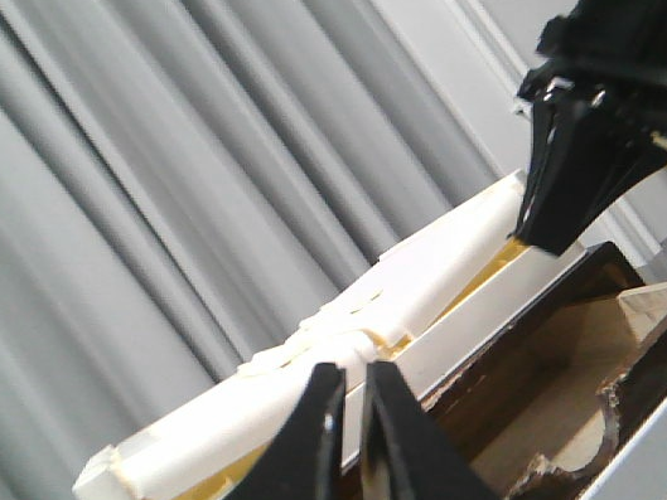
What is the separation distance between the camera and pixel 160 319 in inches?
31.71

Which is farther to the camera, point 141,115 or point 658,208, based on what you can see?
point 658,208

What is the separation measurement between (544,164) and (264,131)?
0.712 m

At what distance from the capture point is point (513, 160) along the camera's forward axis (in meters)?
1.109

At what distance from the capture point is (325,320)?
0.455m

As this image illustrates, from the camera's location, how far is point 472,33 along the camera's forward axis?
1137 mm

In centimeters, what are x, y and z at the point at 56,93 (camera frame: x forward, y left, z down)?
(87.1, 38.2, -21.6)

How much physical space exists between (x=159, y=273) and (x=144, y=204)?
9.7cm

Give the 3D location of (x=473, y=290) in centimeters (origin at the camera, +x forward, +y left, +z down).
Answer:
(38.0, -8.6, 2.5)

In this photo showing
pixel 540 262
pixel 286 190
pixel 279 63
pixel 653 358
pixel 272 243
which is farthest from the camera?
pixel 279 63

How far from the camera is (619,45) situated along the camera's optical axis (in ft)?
0.832

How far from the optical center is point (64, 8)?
896mm

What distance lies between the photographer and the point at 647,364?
10.62 inches

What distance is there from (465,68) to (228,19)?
43.7 centimetres

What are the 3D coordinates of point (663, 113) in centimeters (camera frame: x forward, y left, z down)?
(24.9, -13.4, -5.5)

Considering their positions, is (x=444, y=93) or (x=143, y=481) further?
(x=444, y=93)

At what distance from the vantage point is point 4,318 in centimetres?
75.1

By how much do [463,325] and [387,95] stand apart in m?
0.798

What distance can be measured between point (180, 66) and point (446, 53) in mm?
484

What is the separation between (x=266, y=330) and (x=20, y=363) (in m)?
0.299

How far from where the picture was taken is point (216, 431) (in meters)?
0.313

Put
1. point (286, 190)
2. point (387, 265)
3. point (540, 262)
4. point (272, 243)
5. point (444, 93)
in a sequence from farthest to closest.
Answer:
point (444, 93) → point (286, 190) → point (272, 243) → point (387, 265) → point (540, 262)

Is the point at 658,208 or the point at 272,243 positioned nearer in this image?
the point at 272,243
